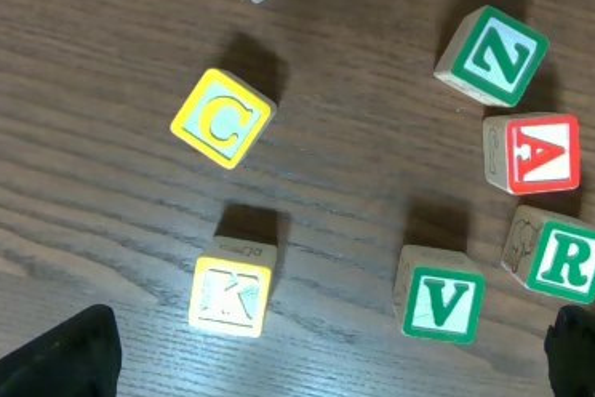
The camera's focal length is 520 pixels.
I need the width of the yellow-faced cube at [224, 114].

Roughly 29 mm.

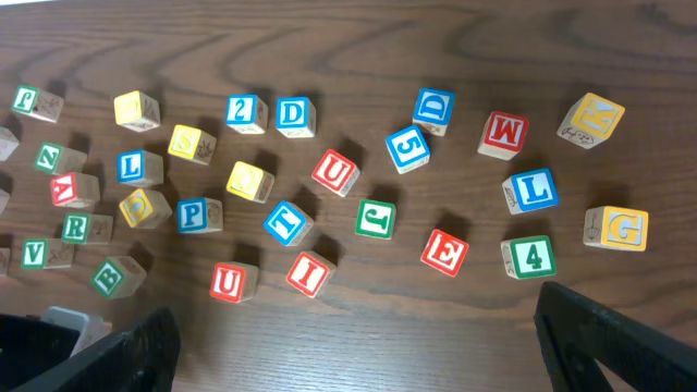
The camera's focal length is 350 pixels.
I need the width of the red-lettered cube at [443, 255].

Roughly 30 mm.

